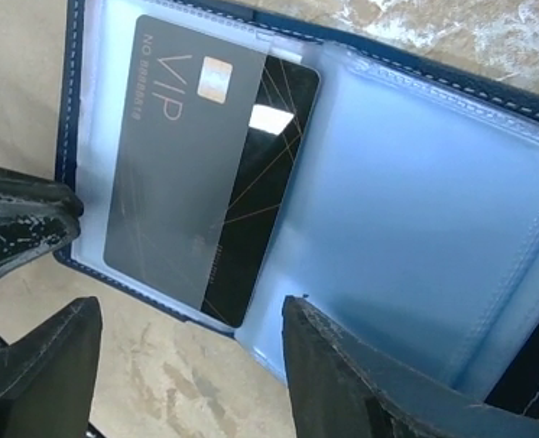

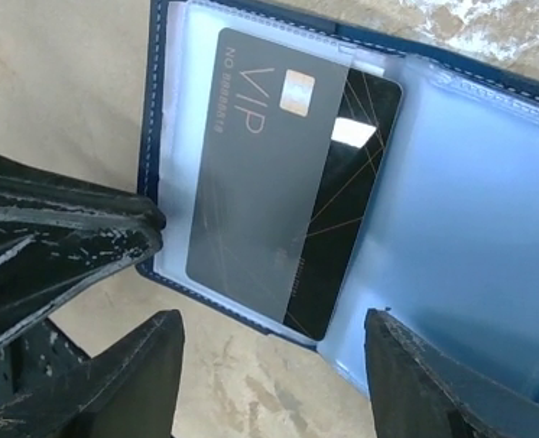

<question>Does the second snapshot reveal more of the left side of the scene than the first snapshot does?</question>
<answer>Yes.</answer>
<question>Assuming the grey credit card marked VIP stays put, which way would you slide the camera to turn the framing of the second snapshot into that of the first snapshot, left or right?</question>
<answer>Right.</answer>
